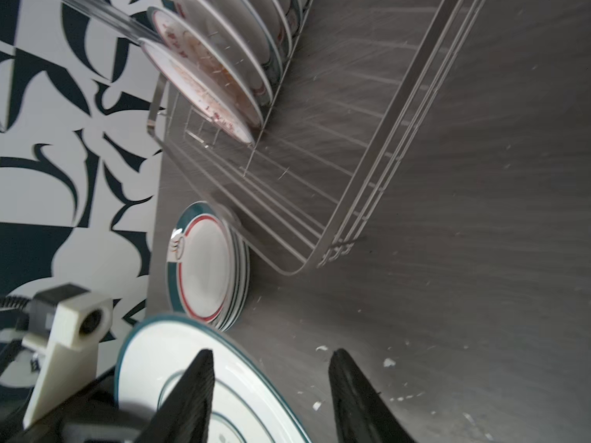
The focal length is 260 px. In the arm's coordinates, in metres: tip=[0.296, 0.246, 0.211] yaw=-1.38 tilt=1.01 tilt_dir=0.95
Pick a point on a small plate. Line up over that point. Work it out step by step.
Small plate: at (201, 259)
Going straight down, the gripper lands at: (438, 304)
Gap right in the image ≈ -0.348 m
Gap up in the image ≈ 0.043 m
Image right, in the arm's axes = (cos(yaw), sin(yaw)) = (cos(-1.38), sin(-1.38)) = (0.190, -0.982)
Image up, in the arm's axes = (-sin(yaw), cos(yaw)) = (0.982, 0.190)
Move = gap right * image right + gap up * image up = -0.348 * (0.190, -0.982) + 0.043 * (0.982, 0.190) = (-0.024, 0.350) m
Goal = tip + move = (0.296, 0.246) + (-0.024, 0.350) = (0.272, 0.596) m
Length of the move = sqrt((-0.024)^2 + 0.350^2) = 0.351 m
Lined up before the move (within 0.02 m)? 0.351 >= 0.02, so no
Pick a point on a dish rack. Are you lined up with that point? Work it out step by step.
Dish rack: at (304, 185)
Going straight down, the gripper lands at: (438, 304)
Gap right in the image ≈ -0.138 m
Gap up in the image ≈ 0.130 m
Image right, in the arm's axes = (cos(yaw), sin(yaw)) = (cos(-1.38), sin(-1.38)) = (0.190, -0.982)
Image up, in the arm's axes = (-sin(yaw), cos(yaw)) = (0.982, 0.190)
Move = gap right * image right + gap up * image up = -0.138 * (0.190, -0.982) + 0.130 * (0.982, 0.190) = (0.101, 0.160) m
Goal = tip + move = (0.296, 0.246) + (0.101, 0.160) = (0.397, 0.406) m
Length of the move = sqrt(0.101^2 + 0.160^2) = 0.189 m
Lined up (within 0.02 m)? 0.189 >= 0.02, so no
